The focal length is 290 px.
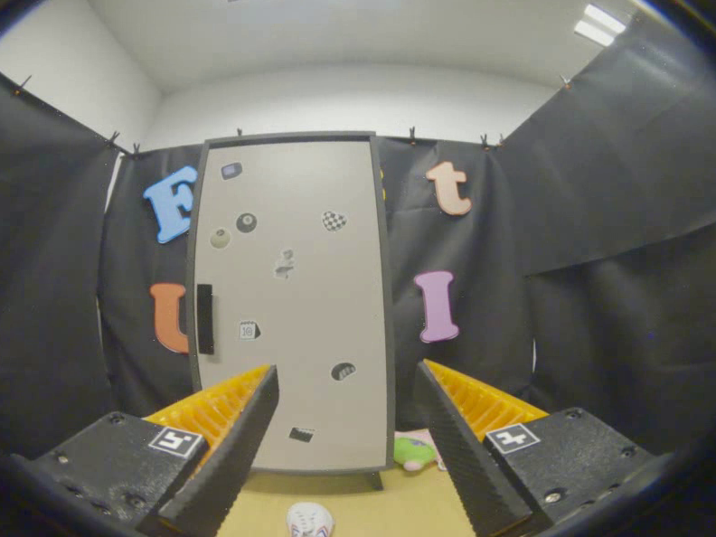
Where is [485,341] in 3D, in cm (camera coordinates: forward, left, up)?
(110.0, -53.2, -35.3)

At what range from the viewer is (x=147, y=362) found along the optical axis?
37.44 inches

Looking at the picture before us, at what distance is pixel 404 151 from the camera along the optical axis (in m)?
1.177

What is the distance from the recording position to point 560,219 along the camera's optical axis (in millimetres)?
786

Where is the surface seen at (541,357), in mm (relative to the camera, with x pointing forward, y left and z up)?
(921, -722, -410)

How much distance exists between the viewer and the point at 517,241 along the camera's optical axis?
1.026 meters

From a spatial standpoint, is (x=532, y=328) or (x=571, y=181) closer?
(x=571, y=181)

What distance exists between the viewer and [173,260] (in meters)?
1.058

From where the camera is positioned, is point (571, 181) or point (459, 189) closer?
point (571, 181)

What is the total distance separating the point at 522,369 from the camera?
98.6 cm

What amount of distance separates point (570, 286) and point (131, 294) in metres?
1.720

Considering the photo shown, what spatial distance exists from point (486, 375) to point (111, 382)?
165.2 centimetres

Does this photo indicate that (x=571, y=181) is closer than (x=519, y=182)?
Yes

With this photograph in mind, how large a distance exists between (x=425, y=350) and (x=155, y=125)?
7.659 feet

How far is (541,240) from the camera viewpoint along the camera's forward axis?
0.885m

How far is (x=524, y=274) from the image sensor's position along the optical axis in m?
0.987

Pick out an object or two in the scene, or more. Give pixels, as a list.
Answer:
- white shoe [309, 528]
- dark vertical handle [206, 318]
- tall pale grey shoe cabinet [292, 302]

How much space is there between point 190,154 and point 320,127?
757 millimetres
